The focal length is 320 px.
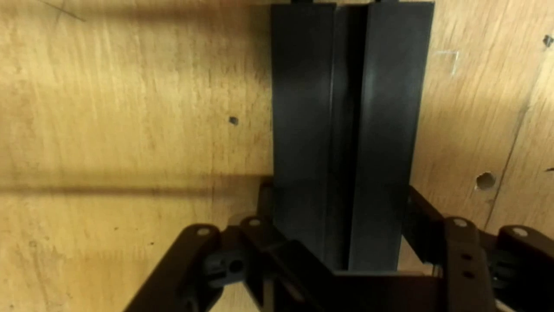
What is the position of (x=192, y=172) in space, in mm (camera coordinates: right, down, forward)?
(-43, 7, 161)

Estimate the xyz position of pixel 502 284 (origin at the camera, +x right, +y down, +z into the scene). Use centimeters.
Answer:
(8.1, 4.6, 11.5)

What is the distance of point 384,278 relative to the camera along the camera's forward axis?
94 mm

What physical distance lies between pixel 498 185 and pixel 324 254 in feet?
0.32

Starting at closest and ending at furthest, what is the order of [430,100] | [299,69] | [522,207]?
1. [299,69]
2. [430,100]
3. [522,207]

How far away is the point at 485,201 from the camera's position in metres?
0.17

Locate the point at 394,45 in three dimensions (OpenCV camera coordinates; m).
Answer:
(0.046, -0.044, 0.124)

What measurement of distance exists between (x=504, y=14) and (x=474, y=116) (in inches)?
1.79

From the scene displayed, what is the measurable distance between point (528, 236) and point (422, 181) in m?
0.06

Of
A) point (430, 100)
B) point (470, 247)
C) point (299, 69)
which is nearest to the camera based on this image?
point (470, 247)

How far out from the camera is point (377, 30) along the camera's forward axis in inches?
4.83

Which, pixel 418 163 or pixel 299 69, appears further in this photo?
pixel 418 163

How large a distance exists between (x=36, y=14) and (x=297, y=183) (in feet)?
0.43

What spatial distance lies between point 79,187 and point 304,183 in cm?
11.4

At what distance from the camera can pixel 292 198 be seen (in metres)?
0.15

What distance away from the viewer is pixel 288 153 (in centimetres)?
14.1

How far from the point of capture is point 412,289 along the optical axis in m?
0.09

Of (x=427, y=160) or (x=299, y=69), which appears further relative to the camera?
(x=427, y=160)

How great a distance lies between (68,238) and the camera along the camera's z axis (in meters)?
0.17

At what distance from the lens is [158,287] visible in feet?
0.28

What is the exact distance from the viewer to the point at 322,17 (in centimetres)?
12.0

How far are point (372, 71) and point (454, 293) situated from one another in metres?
0.09
